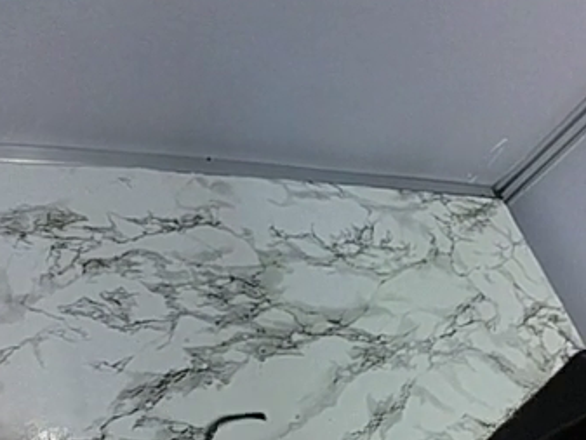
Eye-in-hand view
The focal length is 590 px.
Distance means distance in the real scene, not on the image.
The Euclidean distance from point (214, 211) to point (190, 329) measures 14.8 cm.
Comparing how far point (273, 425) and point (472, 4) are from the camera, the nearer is point (273, 425).
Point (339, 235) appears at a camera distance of 68.8 cm.
